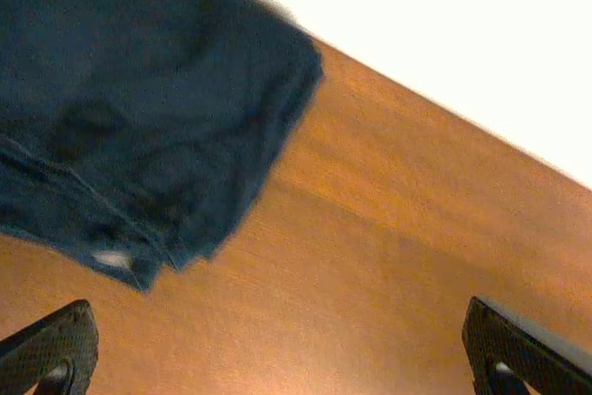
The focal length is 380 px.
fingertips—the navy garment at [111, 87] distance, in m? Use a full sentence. The navy garment at [111, 87] lies roughly 0.262m from the fingertips.
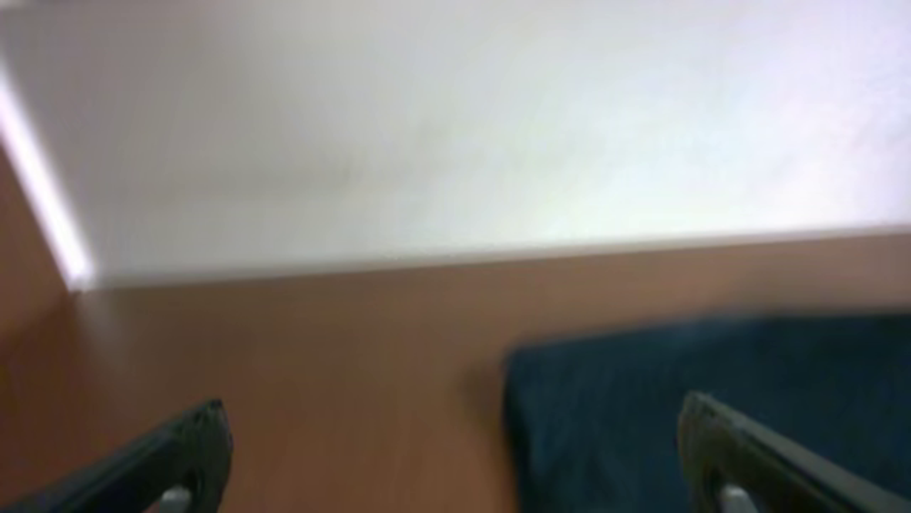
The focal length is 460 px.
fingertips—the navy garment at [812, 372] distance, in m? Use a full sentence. The navy garment at [812, 372] lies roughly 0.413m from the fingertips.
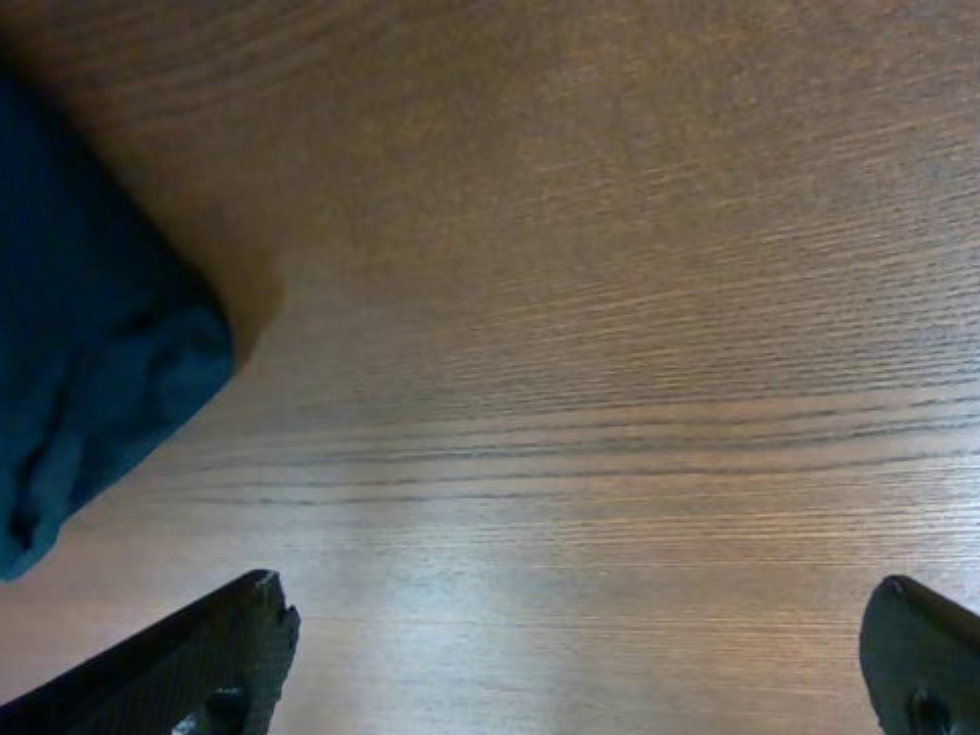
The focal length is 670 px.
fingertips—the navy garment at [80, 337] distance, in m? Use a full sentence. The navy garment at [80, 337] lies roughly 0.257m from the fingertips.
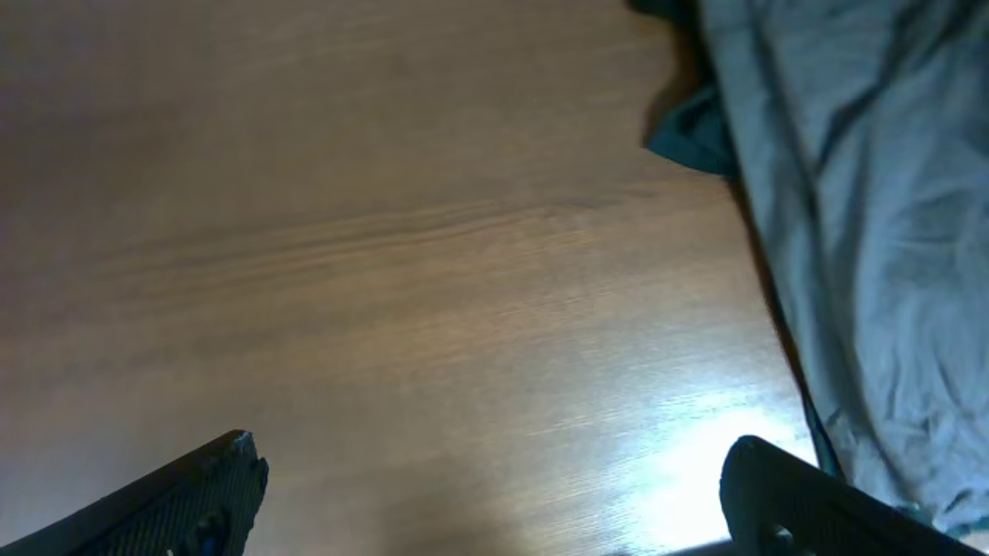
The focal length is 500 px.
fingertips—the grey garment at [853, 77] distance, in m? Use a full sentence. The grey garment at [853, 77] lies roughly 0.442m from the fingertips.
